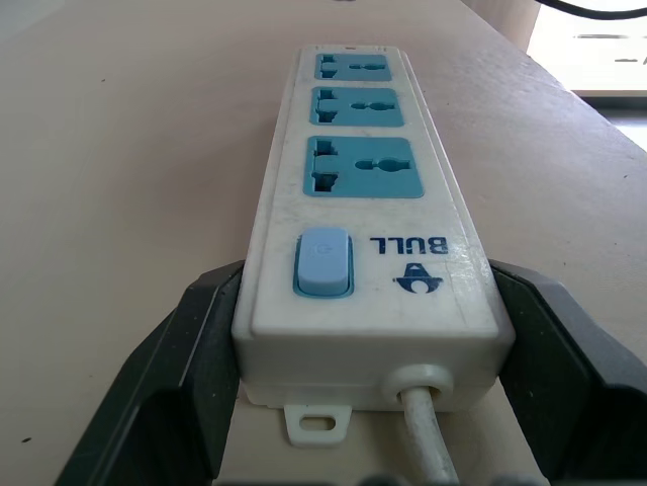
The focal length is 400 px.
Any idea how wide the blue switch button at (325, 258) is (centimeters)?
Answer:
1.2
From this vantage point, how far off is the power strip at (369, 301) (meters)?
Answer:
0.083
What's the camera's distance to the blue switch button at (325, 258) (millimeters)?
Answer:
87
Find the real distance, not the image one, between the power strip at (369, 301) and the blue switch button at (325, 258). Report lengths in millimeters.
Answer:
13
